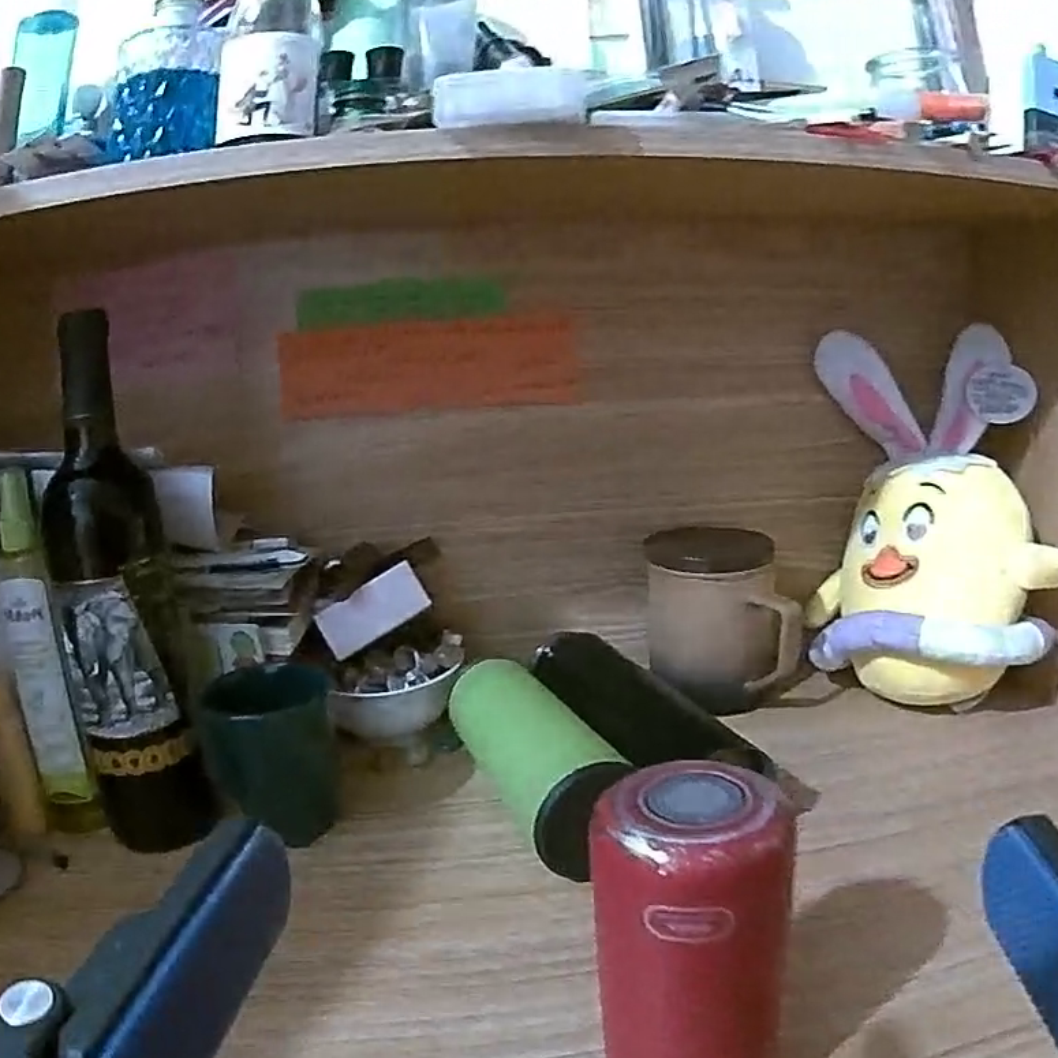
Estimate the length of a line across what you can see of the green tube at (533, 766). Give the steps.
Actual span: about 5.7 cm
Edges: (503, 801), (577, 718)
Span in pixels = sqrt((577 - 503)^2 + (801 - 718)^2) = 111 px
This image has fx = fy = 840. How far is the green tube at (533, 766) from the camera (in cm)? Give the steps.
Distance = focal length * actual span / span in pixels = 840 * 5.7 / 111 = 43.1 cm
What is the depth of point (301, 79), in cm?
32.7
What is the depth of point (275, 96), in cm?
32.1
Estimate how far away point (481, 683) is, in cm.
49.7
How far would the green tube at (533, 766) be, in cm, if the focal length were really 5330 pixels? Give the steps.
Distance = focal length * actual span / span in pixels = 5330 * 5.7 / 111 = 273.7 cm
